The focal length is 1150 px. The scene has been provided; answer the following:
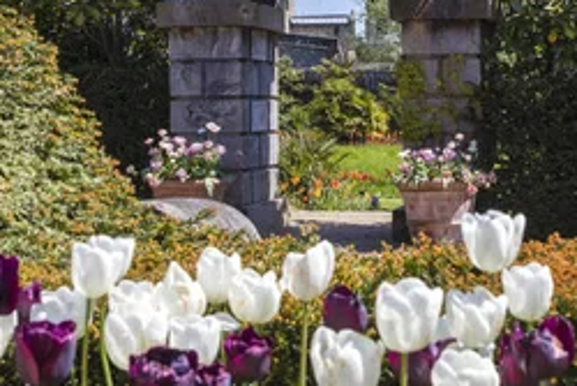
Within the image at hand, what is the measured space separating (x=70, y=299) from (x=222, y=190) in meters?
7.80

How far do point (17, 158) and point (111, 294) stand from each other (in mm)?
2314

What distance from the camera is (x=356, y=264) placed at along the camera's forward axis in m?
3.63

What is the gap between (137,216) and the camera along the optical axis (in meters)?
4.70

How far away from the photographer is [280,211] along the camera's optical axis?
1099cm

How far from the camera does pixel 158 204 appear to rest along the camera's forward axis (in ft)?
20.8

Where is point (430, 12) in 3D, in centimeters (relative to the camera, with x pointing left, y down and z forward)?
(-120, -152, 963)

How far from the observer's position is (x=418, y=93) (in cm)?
978

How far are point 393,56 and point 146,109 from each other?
20.2 meters

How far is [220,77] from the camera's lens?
10214 mm

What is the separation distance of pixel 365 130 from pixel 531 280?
1814 centimetres

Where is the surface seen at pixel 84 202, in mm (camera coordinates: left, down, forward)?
(773, 33, 4437)

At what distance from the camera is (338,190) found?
43.6 feet

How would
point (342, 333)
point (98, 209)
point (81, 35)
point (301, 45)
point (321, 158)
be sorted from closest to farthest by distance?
point (342, 333), point (98, 209), point (81, 35), point (321, 158), point (301, 45)

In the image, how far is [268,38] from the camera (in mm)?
10892

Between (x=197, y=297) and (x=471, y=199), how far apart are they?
7.64 m

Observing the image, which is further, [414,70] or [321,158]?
[321,158]

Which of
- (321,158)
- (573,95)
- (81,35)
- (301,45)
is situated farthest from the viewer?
(301,45)

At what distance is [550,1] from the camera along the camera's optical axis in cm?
968

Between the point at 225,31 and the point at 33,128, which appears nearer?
the point at 33,128

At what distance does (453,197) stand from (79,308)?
292 inches

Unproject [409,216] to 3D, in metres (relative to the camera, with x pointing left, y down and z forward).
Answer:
(-1.00, 0.19, 9.48)

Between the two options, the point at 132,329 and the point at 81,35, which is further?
the point at 81,35
